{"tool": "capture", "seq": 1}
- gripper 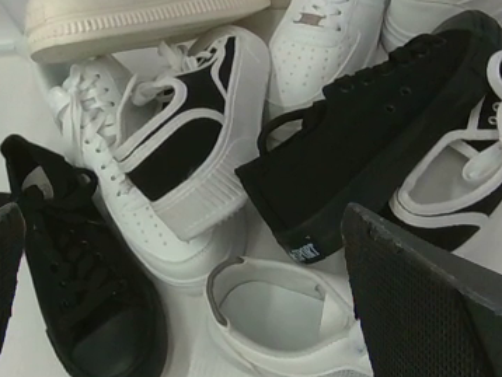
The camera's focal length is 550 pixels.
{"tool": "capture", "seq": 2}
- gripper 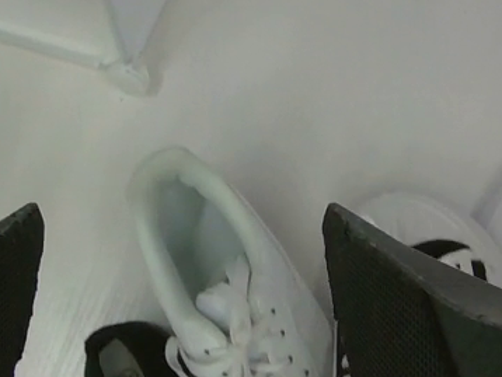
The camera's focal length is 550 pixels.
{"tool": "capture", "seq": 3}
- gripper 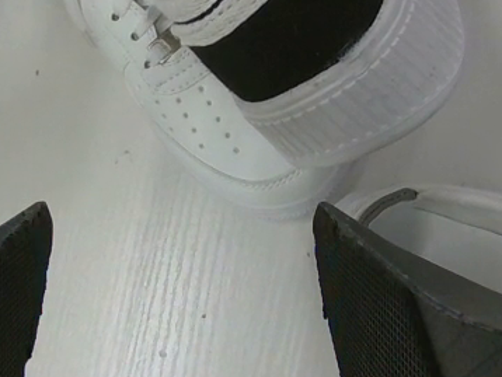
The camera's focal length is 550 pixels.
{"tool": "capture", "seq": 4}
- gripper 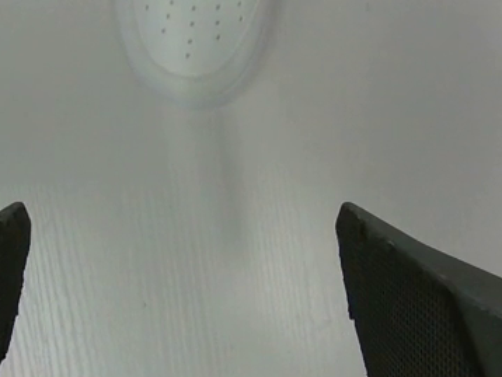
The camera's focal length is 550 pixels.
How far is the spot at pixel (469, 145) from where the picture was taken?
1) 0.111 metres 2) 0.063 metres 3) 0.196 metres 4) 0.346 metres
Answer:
4)
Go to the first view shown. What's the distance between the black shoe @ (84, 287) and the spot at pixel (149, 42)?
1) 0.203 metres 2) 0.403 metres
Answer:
1)
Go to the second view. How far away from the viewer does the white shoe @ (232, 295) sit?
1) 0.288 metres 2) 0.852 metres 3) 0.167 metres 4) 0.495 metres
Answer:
1)
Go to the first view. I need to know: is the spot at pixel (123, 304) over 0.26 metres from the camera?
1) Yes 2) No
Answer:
1)
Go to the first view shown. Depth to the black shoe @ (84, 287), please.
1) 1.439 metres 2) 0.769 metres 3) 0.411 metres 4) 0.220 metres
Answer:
3)
